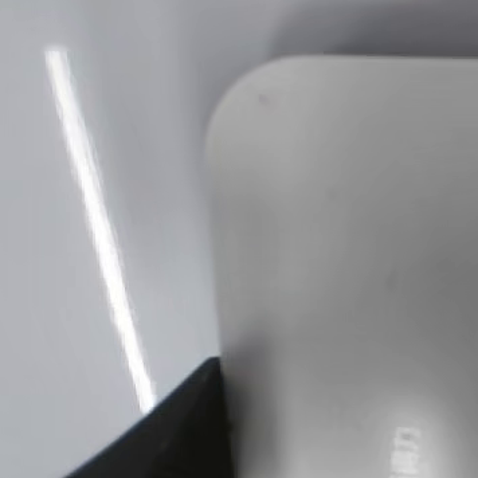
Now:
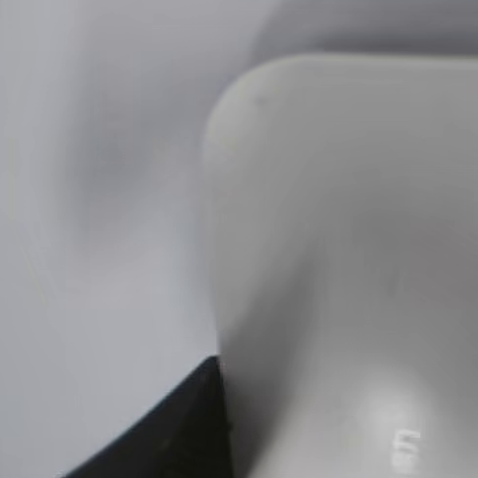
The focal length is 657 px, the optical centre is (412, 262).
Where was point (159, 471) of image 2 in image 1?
on the gripper
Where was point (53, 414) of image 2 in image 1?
out of view
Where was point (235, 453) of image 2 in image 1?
on the gripper
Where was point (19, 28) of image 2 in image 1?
out of view
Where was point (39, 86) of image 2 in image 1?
out of view
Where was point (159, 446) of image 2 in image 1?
on the gripper
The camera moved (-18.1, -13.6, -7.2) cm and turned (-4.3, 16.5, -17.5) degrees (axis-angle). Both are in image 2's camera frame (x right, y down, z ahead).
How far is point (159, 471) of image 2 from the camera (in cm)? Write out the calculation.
Match in image 1: it moves with the camera, so can't triangulate
Estimated depth ≈ 8.1 cm
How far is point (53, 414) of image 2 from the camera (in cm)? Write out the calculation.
Match in image 1: out of view, so can't triangulate
Estimated depth ≈ 15.3 cm
